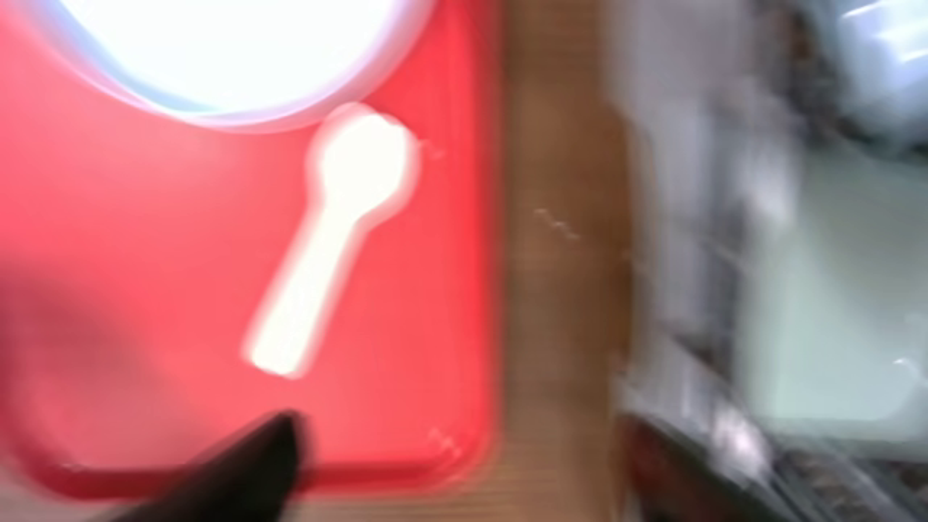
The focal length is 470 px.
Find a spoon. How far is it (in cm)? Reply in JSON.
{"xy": [326, 248], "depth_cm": 25.8}
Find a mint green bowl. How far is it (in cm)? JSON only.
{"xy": [833, 290], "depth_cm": 26.0}
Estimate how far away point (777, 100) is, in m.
0.225
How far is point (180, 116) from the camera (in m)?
0.232
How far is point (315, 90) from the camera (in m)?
0.226
